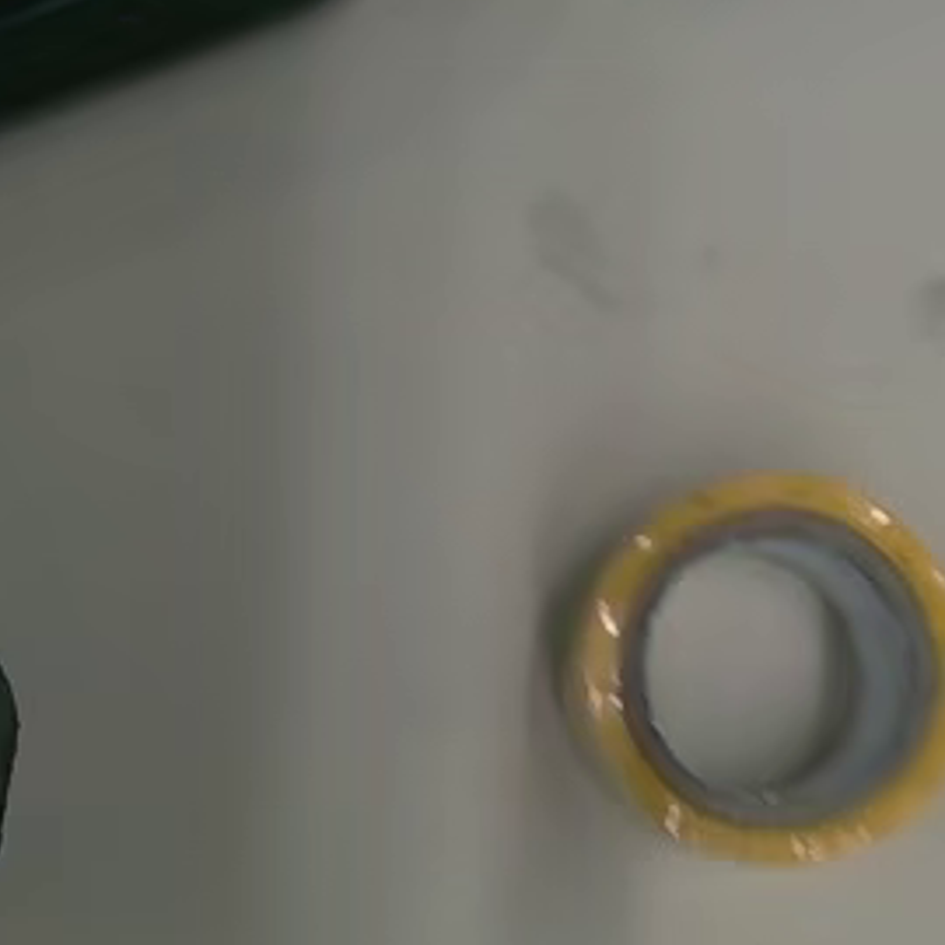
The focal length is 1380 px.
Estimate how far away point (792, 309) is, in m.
0.171
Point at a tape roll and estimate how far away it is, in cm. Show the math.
Location: (901, 726)
Edges: (635, 530), (914, 809)
Apparent size = √((914 − 635)² + (809 − 530)²) = 395 px
Real size ≈ 4.4 cm
Depth = focal length × real size ÷ apparent size = 1380 × 4.4 ÷ 395 = 15.4 cm
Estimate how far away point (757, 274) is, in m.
0.172
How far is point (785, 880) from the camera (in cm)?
15.9
